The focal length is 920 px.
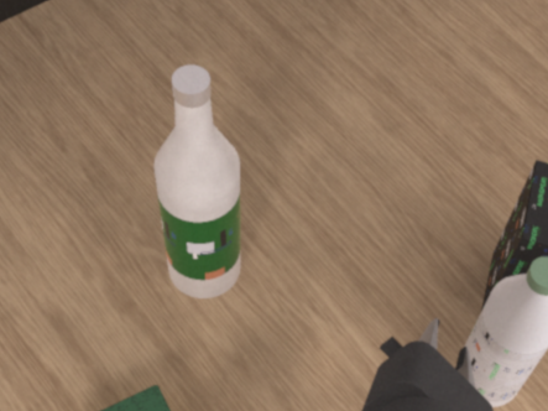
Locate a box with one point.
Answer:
(547, 224)

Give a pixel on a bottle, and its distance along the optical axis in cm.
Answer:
[198,192], 80.9 cm

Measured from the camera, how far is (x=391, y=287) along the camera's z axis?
38.64 inches

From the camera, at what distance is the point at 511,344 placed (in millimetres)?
792

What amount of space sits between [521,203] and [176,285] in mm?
364

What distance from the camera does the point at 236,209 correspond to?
0.869 m

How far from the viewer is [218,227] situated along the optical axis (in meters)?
0.859

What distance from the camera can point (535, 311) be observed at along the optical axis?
0.764 m

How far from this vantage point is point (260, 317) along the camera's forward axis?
3.143 ft

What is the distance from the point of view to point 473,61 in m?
1.163

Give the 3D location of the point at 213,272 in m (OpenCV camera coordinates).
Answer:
(-0.060, 0.068, 0.926)

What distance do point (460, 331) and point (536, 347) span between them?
6.69 inches

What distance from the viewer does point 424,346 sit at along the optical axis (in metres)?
0.677

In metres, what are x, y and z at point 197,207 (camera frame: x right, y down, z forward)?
(-0.067, 0.002, 0.822)
